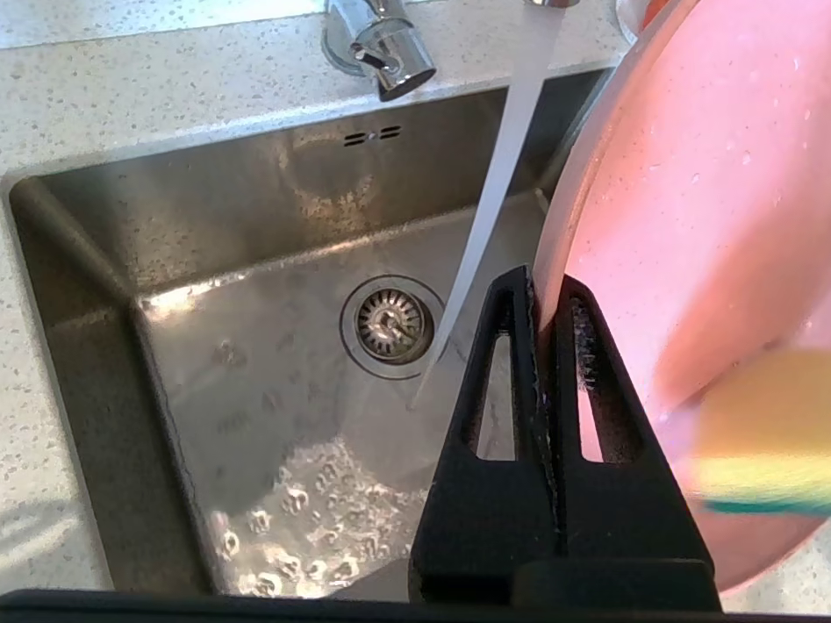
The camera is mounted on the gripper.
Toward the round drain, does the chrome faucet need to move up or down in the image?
Down
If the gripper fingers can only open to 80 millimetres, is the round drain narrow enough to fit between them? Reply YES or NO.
NO
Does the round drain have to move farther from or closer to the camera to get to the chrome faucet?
Closer
